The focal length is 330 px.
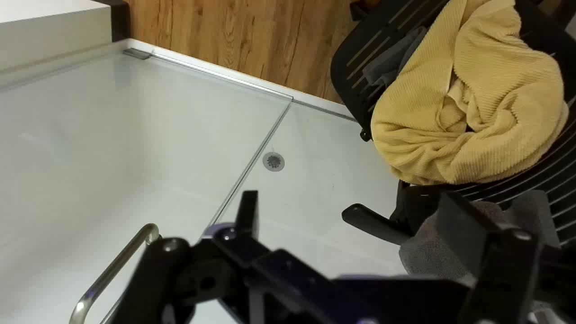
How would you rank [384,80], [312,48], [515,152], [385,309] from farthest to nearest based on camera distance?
1. [312,48]
2. [384,80]
3. [515,152]
4. [385,309]

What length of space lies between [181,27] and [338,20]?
686 mm

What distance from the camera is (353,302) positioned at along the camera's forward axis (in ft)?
0.247

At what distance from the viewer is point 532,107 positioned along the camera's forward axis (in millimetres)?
666

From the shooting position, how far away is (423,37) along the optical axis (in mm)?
765

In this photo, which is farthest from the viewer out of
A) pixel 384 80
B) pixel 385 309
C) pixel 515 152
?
pixel 384 80

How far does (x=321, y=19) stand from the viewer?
128.1 cm

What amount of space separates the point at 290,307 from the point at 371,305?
0.067 ft

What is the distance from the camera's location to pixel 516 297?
7.9cm

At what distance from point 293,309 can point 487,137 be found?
0.728m

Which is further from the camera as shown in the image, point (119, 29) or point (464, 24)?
point (119, 29)

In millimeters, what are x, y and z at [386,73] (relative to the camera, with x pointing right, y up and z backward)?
(246, 226, -825)

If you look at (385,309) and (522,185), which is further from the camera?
(522,185)

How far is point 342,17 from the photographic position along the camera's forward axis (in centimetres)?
126.2

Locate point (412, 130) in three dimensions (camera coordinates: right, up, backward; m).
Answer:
(0.304, 0.081, -0.808)

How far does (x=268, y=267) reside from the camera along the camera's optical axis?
3.58 inches

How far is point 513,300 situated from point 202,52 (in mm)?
1557

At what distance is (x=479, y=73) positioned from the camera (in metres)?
0.741

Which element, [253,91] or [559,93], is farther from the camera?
[253,91]

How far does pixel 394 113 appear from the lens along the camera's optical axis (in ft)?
2.664

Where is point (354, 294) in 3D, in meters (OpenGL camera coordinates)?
(0.016, -0.032, -0.080)

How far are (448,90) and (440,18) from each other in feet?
0.529

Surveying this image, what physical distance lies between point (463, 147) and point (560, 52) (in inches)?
11.77
